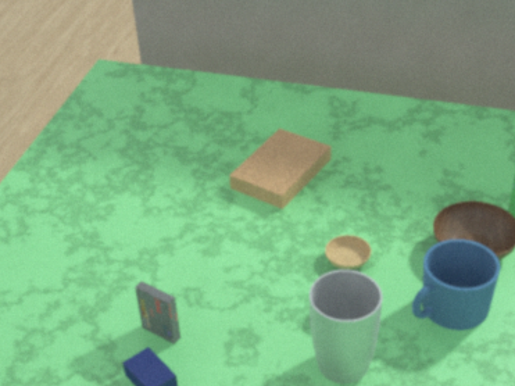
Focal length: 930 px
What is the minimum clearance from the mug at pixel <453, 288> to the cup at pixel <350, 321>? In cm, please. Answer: 6 cm
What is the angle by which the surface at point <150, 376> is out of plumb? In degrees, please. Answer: 89°
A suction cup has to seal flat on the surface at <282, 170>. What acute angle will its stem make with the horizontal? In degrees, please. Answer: 90°
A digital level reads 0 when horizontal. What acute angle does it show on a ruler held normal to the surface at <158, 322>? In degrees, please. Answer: 0°
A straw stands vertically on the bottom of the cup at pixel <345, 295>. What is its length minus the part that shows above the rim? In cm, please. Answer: 11 cm
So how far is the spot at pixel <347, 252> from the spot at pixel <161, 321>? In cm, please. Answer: 28 cm
